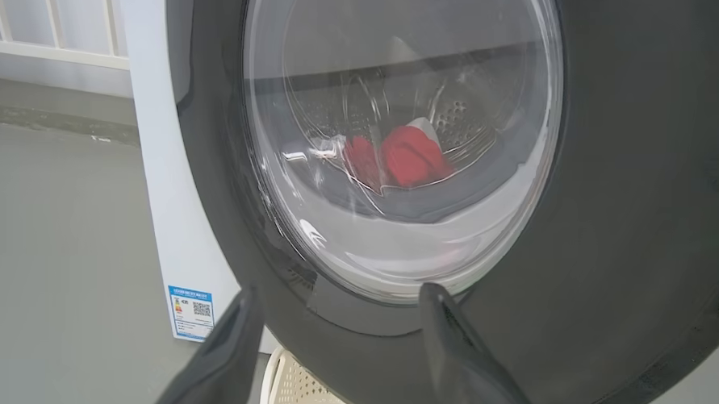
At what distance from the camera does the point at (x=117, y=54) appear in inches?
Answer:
38.8 inches.
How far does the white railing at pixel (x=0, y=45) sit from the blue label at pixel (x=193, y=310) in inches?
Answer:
38.1 inches.
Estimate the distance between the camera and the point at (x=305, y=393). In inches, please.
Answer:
21.9 inches.
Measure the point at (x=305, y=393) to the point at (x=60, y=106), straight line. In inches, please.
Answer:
40.4 inches.
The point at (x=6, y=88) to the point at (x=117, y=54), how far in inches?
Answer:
15.3 inches.
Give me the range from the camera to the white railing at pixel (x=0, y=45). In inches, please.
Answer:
38.4 inches.
